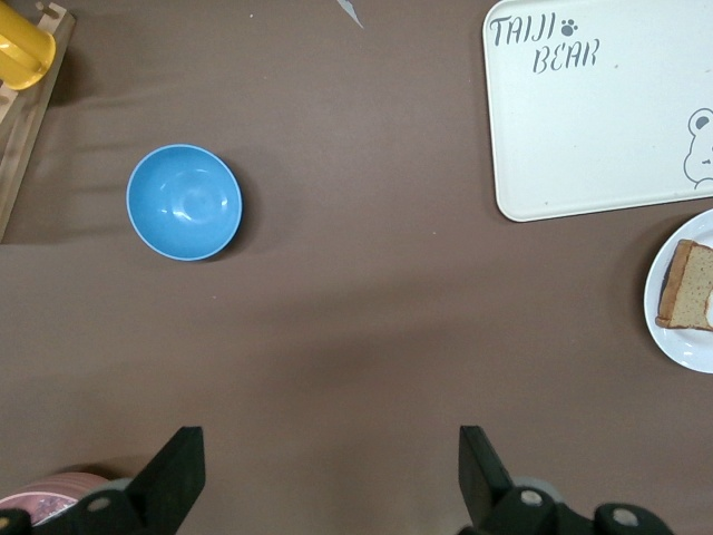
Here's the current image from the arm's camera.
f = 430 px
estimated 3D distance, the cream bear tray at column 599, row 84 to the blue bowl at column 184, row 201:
53.6 centimeters
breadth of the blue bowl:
12.9 centimeters
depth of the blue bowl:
53.7 centimeters
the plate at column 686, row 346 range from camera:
57.1 centimeters
